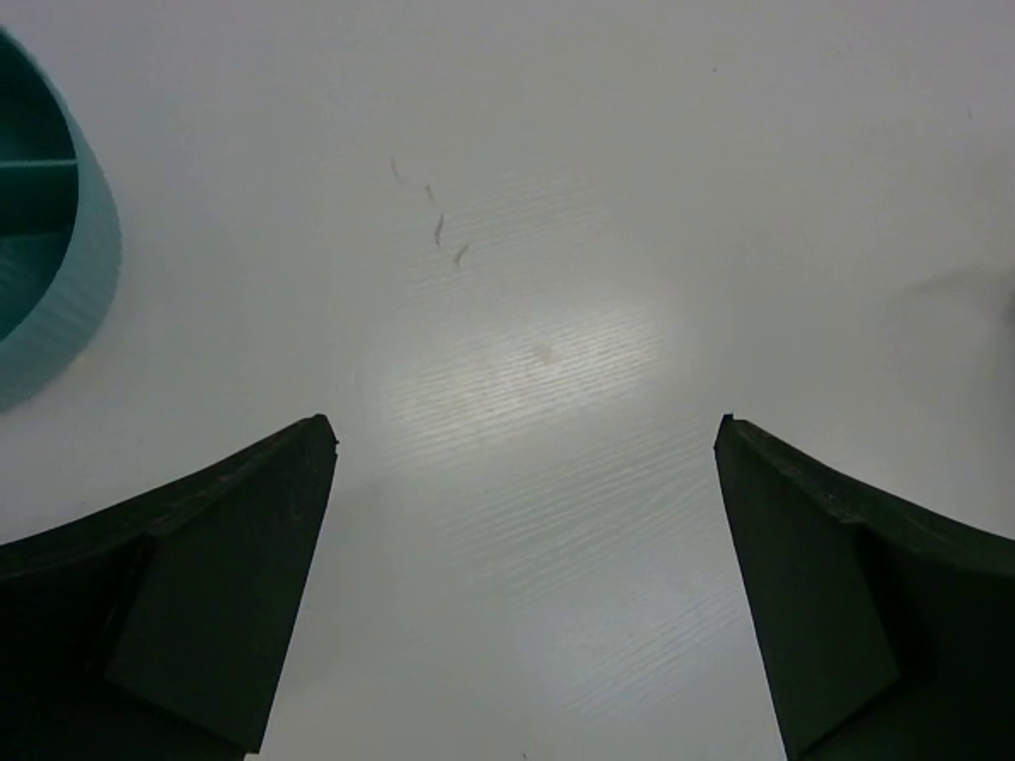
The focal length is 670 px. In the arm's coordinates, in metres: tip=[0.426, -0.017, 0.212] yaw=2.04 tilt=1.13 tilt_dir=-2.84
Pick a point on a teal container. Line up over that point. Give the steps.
Teal container: at (58, 214)
Going straight down, the gripper lands at: (403, 478)
Gap right in the image ~ -0.140 m
Gap up in the image ~ 0.093 m
Image right, in the arm's axes = (cos(yaw), sin(yaw)) = (cos(2.04), sin(2.04)) = (-0.452, 0.892)
Image up, in the arm's axes = (-sin(yaw), cos(yaw)) = (-0.892, -0.452)
Move = gap right * image right + gap up * image up = -0.140 * (-0.452, 0.892) + 0.093 * (-0.892, -0.452) = (-0.020, -0.167) m
New position = tip + move = (0.426, -0.017) + (-0.020, -0.167) = (0.406, -0.184) m
Distance to move = sqrt((-0.020)**2 + (-0.167)**2) = 0.168 m
Lined up before the move (within 0.02 m)? 0.168 >= 0.02, so no
